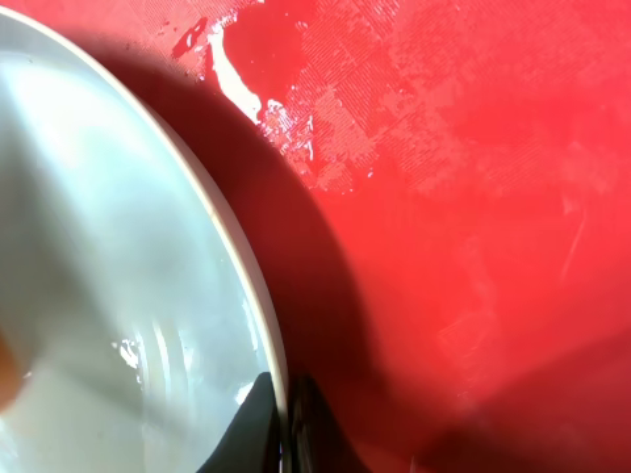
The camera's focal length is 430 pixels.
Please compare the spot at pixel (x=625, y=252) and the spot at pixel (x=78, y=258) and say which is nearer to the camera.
the spot at pixel (x=625, y=252)
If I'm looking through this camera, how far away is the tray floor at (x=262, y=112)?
around 3.5 inches
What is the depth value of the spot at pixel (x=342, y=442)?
around 2.5 inches
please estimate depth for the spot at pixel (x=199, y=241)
around 3.8 inches
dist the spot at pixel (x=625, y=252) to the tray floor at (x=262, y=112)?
around 2.8 inches
